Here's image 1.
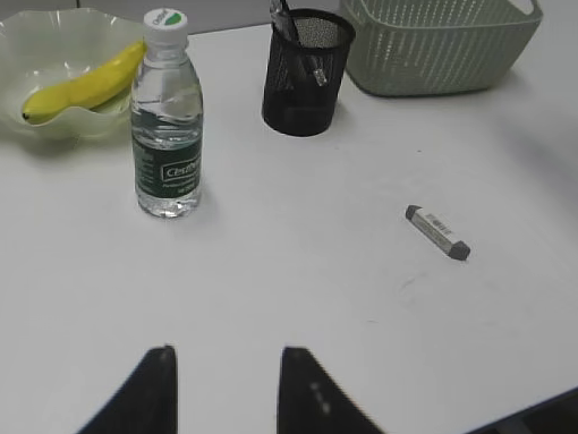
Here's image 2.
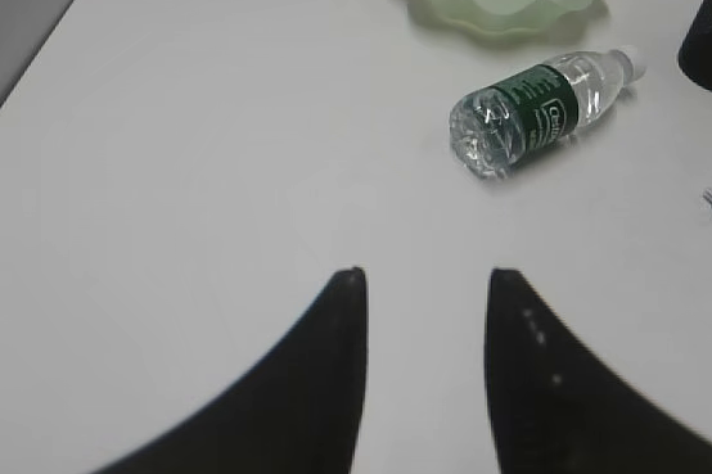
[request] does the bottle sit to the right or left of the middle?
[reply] right
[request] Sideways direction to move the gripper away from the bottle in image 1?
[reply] right
